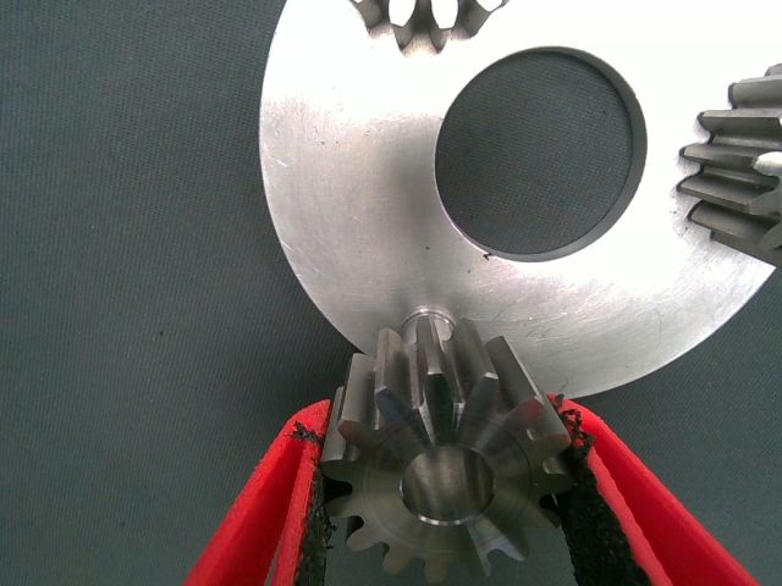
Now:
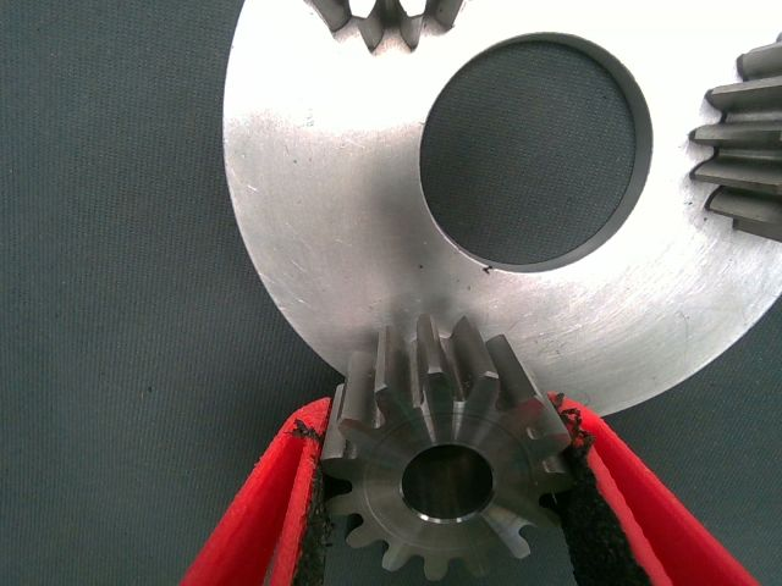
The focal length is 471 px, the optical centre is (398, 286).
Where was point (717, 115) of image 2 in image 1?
[706, 135]
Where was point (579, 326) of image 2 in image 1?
[565, 314]
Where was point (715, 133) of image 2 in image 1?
[701, 152]
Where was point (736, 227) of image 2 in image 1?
[713, 238]
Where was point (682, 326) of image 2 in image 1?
[657, 322]
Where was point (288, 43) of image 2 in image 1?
[328, 31]
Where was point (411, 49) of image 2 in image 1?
[437, 50]
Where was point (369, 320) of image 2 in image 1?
[376, 292]
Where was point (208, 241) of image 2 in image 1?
[232, 206]
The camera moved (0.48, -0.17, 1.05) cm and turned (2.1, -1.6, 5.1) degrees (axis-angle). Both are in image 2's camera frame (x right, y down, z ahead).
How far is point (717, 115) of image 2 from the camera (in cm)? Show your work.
Match in image 1: (706, 135)
Lens distortion: small
Corrected for the turn = (706, 135) rotated by (-2.1, 1.6, -5.1) degrees = (707, 124)
Parallax in x = 707 - 717 = -10 px
Pixels from centre = 707 - 398 = 309 px
Depth = (focal length * move right - pixels from centre * move ahead) / parallax = (471 * 0.48 - 309 * 1.05) / (-10) = (226.08 - 324.45) / (-10) = -98.37 / (-10) = 9.8 cm
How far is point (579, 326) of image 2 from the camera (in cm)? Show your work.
Match in image 1: (565, 314)
Lens distortion: small
Corrected for the turn = (565, 314) rotated by (-2.1, 1.6, -5.1) degrees = (583, 316)
Parallax in y = 316 - 326 = -10 px
Pixels from centre = 316 - 286 = 30 px
Depth = (focal length * move down - pixels from centre * move ahead) / parallax = (471 * (-0.17) - 30 * 1.05) / (-10) = (-80.07 - 31.5) / (-10) = -111.57 / (-10) = 11.2 cm
